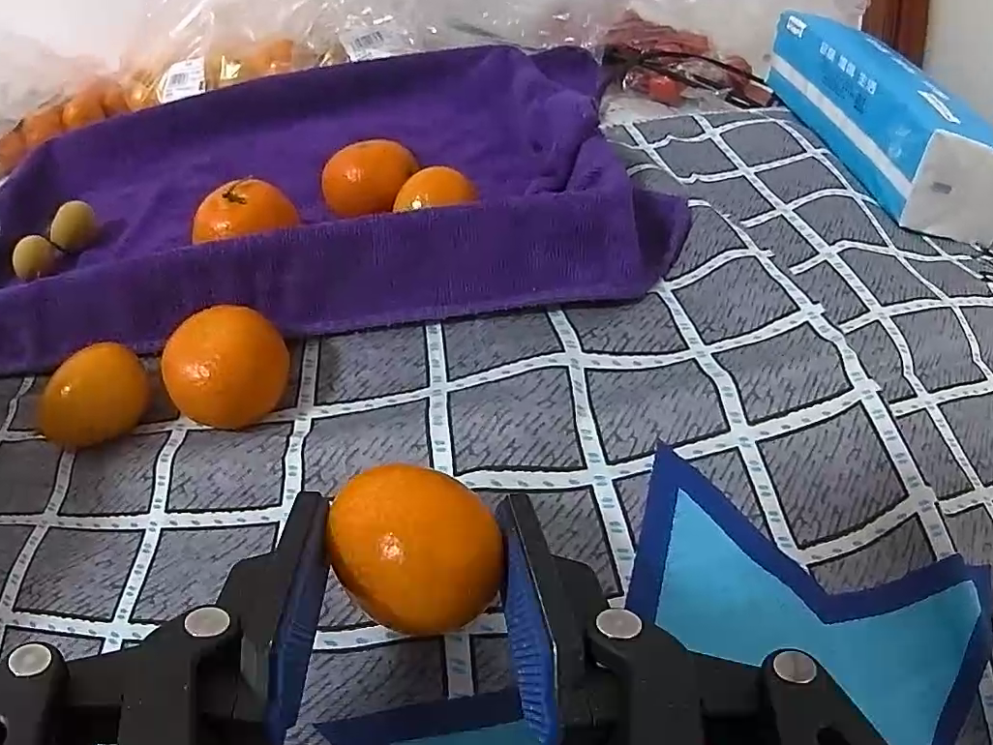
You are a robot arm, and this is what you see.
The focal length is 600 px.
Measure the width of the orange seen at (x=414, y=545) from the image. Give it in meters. About 0.035m across.
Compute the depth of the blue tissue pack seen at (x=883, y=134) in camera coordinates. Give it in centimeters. Maybe 19.9cm.
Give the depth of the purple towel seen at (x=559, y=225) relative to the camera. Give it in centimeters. The camera is 18.7cm from the purple towel seen at (x=559, y=225).
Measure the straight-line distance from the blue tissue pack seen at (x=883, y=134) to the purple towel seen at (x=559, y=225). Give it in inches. I'd say 7.2in.
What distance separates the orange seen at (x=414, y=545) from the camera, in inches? I'd estimate 3.8in.
